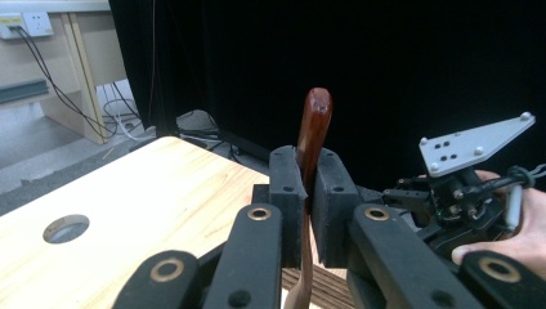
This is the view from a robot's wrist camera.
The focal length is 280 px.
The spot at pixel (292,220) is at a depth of 0.3 feet.
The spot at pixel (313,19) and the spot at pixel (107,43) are 3.4 feet apart.
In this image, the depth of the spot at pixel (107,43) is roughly 4.5 feet.
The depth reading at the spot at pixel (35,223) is 1.2 feet.
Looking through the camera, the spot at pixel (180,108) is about 4.9 feet away.
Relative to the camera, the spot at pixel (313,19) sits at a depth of 3.4 feet.
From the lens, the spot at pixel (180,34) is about 4.3 feet away.
